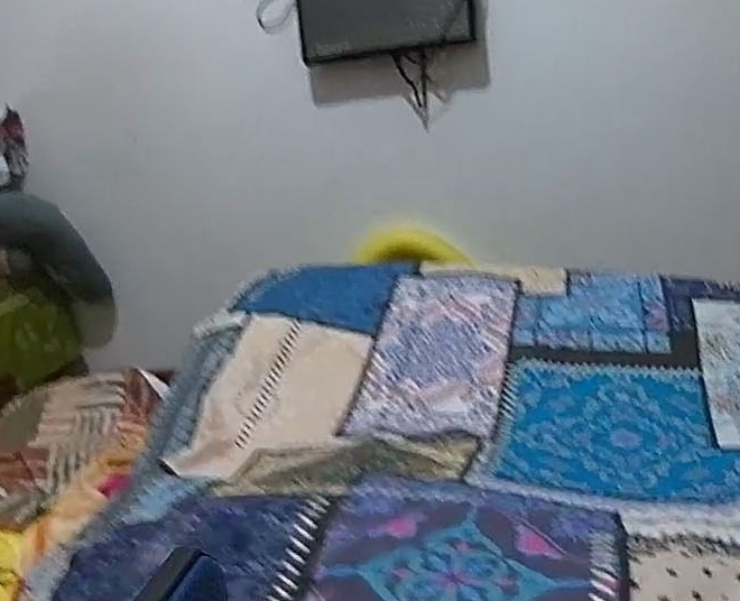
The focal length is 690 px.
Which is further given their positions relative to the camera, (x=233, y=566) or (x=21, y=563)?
(x=21, y=563)

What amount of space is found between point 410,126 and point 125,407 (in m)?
0.87

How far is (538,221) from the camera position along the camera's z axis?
1547 millimetres

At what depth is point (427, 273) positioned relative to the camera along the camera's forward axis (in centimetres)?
97.2

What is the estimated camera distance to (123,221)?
181.2 centimetres

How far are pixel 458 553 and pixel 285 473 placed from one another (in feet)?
0.82

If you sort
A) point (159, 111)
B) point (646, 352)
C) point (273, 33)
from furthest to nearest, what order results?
point (159, 111)
point (273, 33)
point (646, 352)

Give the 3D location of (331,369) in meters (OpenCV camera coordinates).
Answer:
(-0.047, 0.081, 0.827)

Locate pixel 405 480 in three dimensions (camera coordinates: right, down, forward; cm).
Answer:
(2.5, 13.8, 52.1)

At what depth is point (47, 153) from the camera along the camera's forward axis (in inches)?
71.36

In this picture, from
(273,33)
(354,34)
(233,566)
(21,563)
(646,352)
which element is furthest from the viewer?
(273,33)

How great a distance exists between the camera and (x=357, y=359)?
0.84 m

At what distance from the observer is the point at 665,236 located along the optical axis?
148.1 cm

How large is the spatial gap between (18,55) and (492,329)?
168.2 cm

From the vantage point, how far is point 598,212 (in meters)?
1.50

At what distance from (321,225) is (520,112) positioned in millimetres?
544

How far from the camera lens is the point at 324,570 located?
0.42 meters

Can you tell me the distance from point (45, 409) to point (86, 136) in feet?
2.81

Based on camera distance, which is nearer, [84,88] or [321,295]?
[321,295]

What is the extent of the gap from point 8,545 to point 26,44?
1.62 meters

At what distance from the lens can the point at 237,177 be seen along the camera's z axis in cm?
169.8

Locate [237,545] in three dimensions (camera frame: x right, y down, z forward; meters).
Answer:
(-0.097, 0.166, 0.456)

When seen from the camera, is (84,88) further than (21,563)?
Yes
